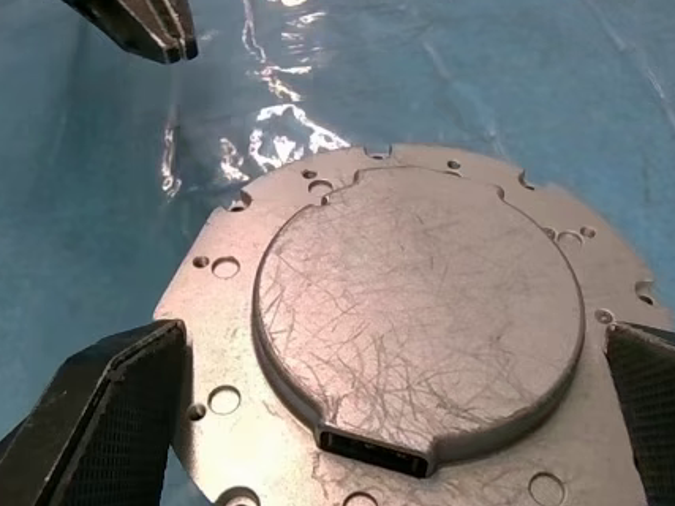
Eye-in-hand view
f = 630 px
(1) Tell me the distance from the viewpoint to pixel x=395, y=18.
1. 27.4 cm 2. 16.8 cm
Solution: 1.
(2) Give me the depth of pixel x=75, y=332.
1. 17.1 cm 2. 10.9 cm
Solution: 1.
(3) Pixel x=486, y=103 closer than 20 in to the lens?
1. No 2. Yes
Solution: 2.
